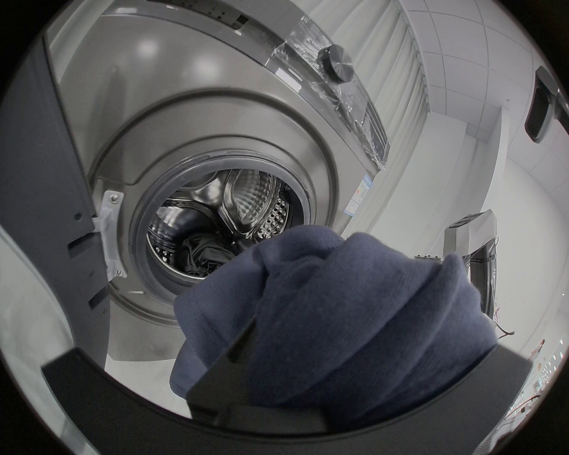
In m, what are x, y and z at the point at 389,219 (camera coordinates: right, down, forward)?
(1.668, -0.125, 2.157)

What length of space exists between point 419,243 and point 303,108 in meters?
2.647

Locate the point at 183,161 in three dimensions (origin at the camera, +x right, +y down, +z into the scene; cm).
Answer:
(-11.0, -7.2, 14.1)

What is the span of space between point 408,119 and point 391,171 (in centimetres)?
71.2

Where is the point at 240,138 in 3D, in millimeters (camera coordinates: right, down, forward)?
(-53, -106, 164)

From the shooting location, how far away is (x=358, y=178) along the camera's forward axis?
1.052 feet

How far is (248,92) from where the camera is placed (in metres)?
0.130

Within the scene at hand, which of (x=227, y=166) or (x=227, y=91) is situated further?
(x=227, y=166)

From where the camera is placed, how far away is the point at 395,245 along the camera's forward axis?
206.9 centimetres

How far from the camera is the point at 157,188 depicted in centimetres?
13.6

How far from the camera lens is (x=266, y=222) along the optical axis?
0.600 metres

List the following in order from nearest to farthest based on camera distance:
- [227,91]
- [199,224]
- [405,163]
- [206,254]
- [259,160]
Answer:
1. [227,91]
2. [259,160]
3. [206,254]
4. [199,224]
5. [405,163]

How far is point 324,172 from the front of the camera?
265 mm

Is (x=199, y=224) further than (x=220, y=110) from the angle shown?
Yes

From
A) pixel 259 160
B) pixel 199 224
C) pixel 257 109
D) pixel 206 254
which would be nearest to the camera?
pixel 257 109

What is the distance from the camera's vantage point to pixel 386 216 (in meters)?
2.192

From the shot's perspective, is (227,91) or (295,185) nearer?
(227,91)

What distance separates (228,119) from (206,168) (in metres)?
0.060

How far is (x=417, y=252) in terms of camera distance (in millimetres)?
1857

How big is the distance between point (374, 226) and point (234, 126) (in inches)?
104.45

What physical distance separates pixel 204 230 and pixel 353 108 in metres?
0.542

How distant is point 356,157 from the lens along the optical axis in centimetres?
27.7

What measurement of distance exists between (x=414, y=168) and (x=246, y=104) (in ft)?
9.212
